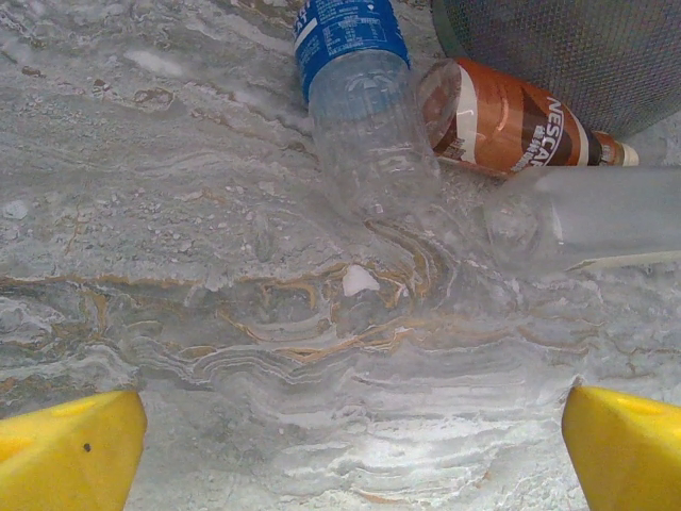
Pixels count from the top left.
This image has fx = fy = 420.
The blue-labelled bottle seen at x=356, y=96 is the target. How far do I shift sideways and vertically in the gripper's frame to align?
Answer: Go 3 millimeters to the right and 54 millimeters up.
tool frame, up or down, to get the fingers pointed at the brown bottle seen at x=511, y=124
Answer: To aim directly at the brown bottle seen at x=511, y=124, the end effector must shift, in its own frame, up.
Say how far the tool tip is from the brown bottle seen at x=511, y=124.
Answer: I'd put it at 200 millimeters.
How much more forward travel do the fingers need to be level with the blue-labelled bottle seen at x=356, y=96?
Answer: About 158 millimeters, forward only.
